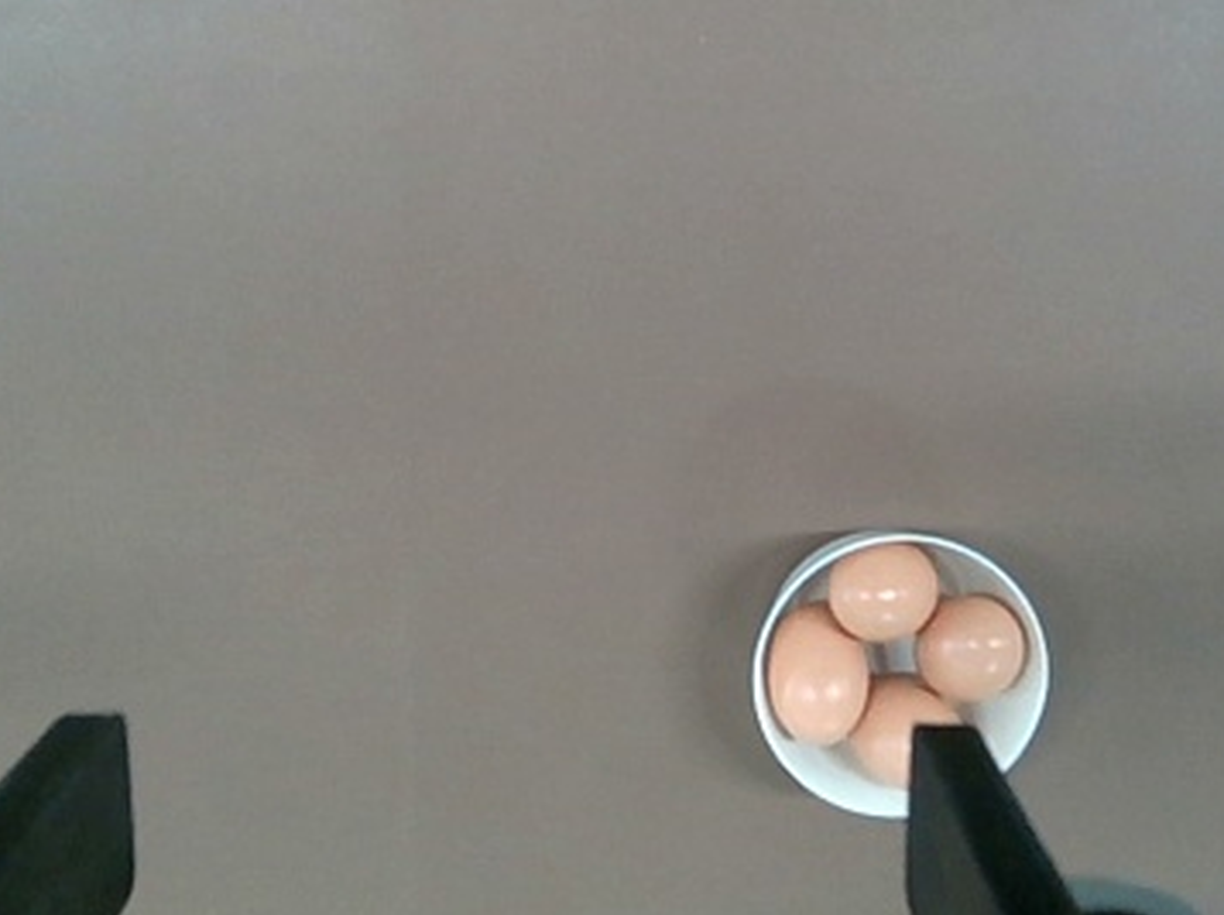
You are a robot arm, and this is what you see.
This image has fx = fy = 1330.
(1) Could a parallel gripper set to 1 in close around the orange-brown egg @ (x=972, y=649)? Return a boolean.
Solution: False
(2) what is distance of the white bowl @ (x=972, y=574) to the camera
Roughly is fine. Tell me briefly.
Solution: About 22 in.
